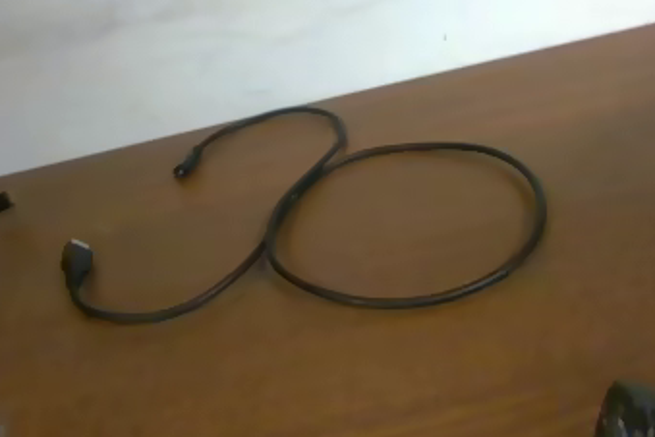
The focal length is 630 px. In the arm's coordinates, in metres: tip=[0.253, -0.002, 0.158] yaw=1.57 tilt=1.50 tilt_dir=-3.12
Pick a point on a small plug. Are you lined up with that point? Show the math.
Small plug: at (78, 254)
Going straight down, the gripper lands: below the picture
Error right in the picture ≈ -0.211 m
Error up in the picture ≈ 0.304 m
Picture right, in the arm's axes = (cos(yaw), sin(yaw)) = (cos(1.57), sin(1.57)) = (0.001, 1.000)
Picture up, in the arm's axes = (-sin(yaw), cos(yaw)) = (-1.000, 0.001)
Move = error right × picture right + error up × picture up = -0.211 × (0.001, 1.000) + 0.304 × (-1.000, 0.001) = (-0.304, -0.211) m
Target = tip + move = (0.253, -0.002) + (-0.304, -0.211) = (-0.051, -0.213) m
Distance to move = √((-0.304)² + (-0.211)²) = 0.370 m
Lined up (within 0.02 m)? 0.370 ≥ 0.02, so no
